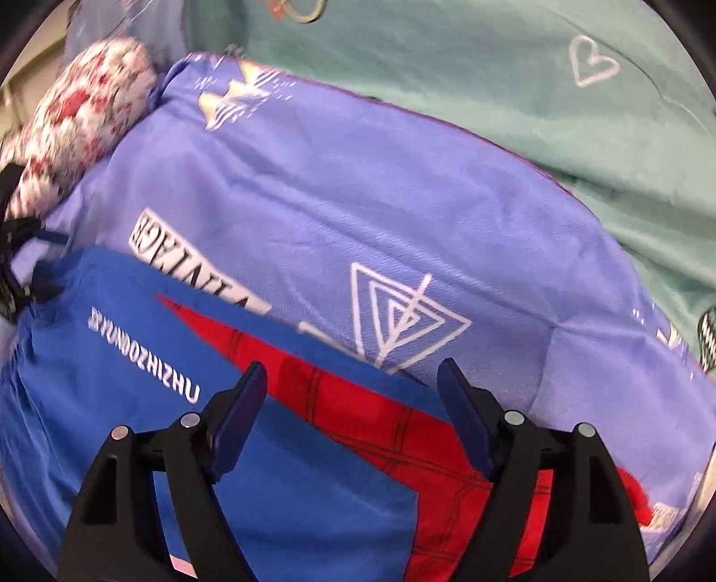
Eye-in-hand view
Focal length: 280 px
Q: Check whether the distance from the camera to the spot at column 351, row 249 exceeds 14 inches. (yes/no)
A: No
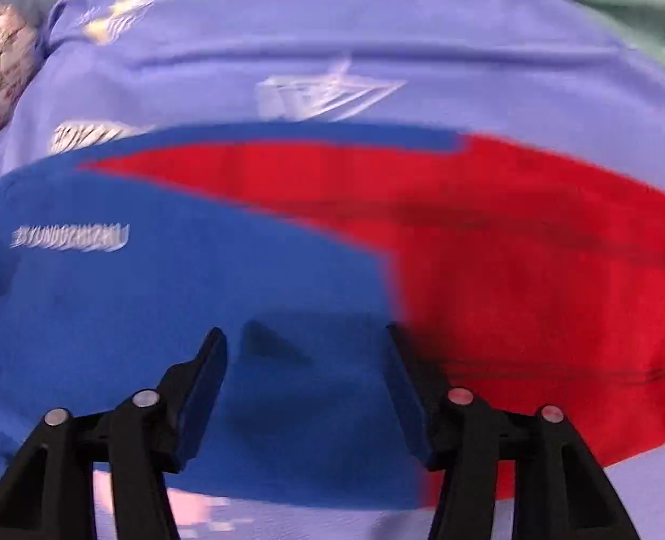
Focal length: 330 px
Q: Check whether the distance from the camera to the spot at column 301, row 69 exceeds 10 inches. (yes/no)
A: No
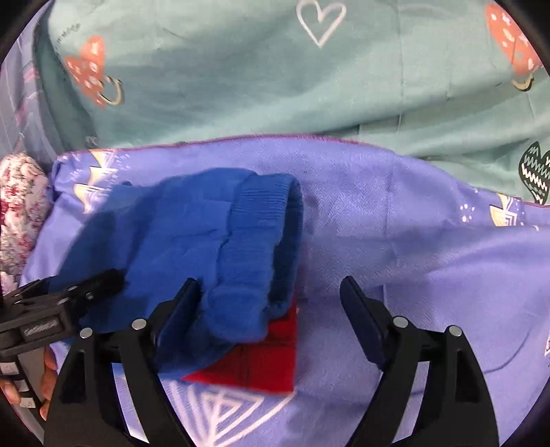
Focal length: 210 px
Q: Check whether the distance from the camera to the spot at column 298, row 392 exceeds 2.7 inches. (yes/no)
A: Yes
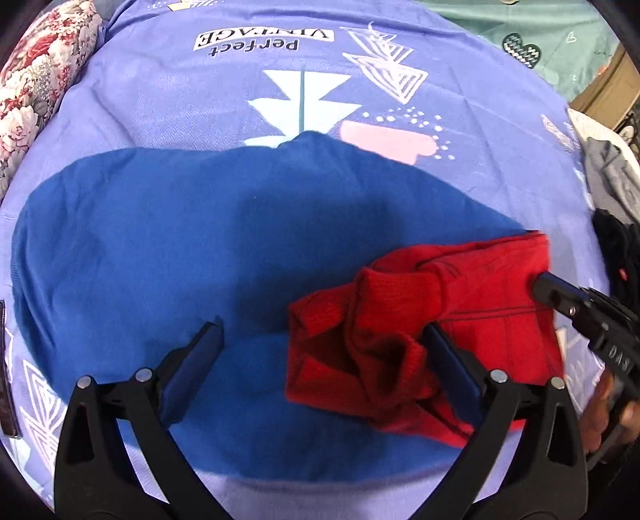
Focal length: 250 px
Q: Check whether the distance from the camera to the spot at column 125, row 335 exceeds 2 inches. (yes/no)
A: Yes
